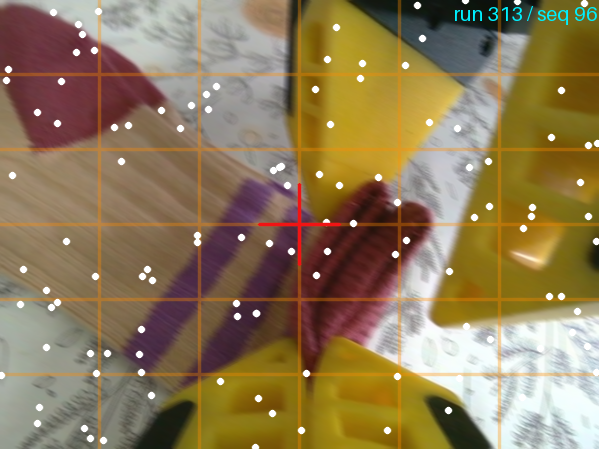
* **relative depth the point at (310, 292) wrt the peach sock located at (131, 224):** -30 millimeters
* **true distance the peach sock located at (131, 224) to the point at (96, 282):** 22 millimeters
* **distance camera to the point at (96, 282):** 115 millimeters
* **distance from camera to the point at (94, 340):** 116 millimeters
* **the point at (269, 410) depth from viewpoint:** 72 millimeters
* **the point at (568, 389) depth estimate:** 166 millimeters
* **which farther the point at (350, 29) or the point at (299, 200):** The point at (299, 200)
